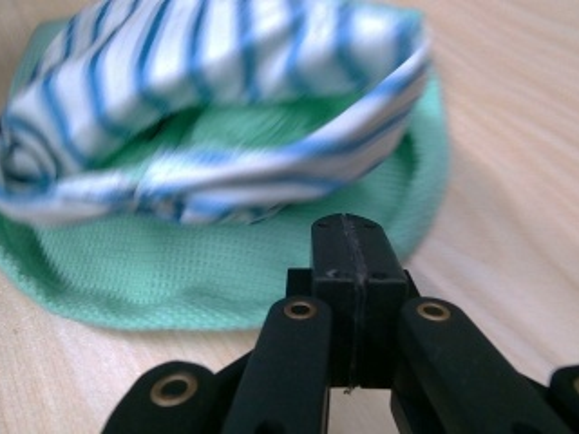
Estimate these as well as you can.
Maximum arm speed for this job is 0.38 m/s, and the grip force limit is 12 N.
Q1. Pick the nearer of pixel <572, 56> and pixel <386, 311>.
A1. pixel <386, 311>

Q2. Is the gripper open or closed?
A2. The gripper is closed, with its fingers pressed together.

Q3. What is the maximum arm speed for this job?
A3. The maximum arm speed for this job is 0.38 m/s.

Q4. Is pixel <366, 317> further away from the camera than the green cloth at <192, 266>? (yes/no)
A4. no

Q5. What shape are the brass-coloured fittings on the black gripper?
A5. Round, like small rings

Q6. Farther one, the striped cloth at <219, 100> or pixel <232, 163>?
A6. striped cloth at <219, 100>

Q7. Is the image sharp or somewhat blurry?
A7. Somewhat blurry

